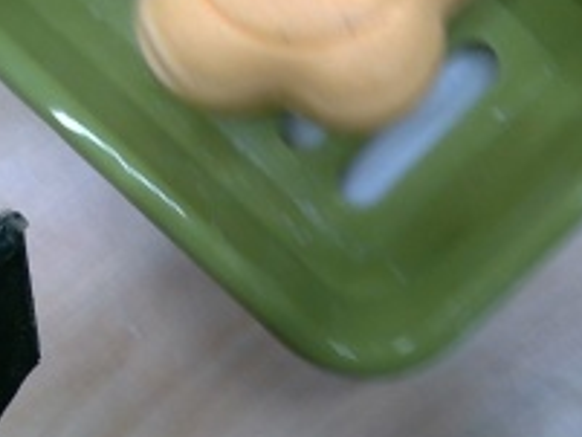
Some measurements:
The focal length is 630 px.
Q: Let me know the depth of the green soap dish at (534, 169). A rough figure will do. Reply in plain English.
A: Somewhere near 12 centimeters.
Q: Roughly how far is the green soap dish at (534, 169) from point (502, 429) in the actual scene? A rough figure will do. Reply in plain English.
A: ~7 centimeters
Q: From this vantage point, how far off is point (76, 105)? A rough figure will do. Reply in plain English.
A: I'd estimate 10 centimeters.
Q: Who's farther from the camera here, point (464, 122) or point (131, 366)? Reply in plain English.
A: It's point (131, 366).
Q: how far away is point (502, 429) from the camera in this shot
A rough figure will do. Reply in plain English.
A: Roughly 15 centimeters.
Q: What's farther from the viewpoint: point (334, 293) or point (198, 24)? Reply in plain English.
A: Point (334, 293) is deeper.
